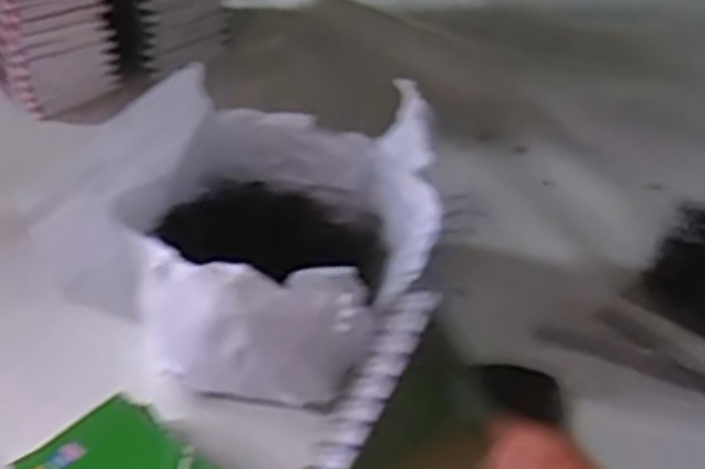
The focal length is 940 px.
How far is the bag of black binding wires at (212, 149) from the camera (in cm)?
60.7
